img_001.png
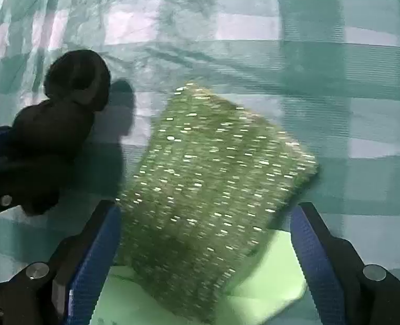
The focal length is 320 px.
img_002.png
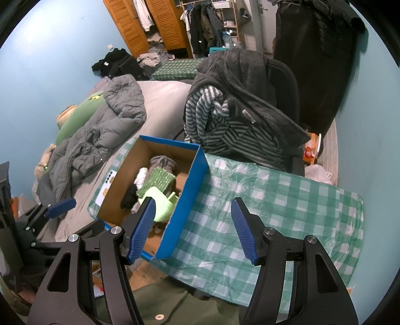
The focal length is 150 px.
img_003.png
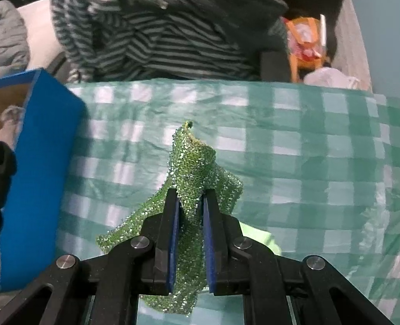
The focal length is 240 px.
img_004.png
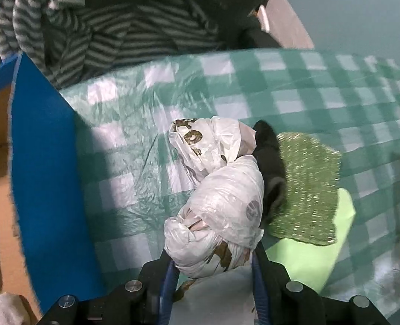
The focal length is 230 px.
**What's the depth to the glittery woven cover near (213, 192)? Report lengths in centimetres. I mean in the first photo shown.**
Estimated at 14.9 centimeters.

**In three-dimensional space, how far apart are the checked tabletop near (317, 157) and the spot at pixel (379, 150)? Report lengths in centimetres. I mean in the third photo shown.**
roughly 9.6 centimeters

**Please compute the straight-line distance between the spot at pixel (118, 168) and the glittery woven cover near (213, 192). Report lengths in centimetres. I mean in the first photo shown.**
approx 6.1 centimeters

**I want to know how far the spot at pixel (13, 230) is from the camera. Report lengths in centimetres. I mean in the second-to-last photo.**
Looks like 22.3 centimeters.

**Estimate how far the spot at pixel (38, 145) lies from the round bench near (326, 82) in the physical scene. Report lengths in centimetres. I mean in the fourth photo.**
My estimate is 32.6 centimeters.

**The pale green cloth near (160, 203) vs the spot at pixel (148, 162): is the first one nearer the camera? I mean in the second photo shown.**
Yes

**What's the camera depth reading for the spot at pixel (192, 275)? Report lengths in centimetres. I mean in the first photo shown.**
Maybe 15.1 centimeters.

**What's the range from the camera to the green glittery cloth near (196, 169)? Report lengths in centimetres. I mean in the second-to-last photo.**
The camera is 12.6 centimeters from the green glittery cloth near (196, 169).

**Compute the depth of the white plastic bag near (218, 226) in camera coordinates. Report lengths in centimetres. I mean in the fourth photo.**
9.0 centimeters from the camera.

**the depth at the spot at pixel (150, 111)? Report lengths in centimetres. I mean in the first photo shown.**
The depth is 17.6 centimeters.

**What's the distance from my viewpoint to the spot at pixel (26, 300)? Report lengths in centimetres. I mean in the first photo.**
Roughly 6.8 centimeters from the viewpoint.

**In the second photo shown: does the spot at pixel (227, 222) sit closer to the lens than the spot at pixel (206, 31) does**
Yes

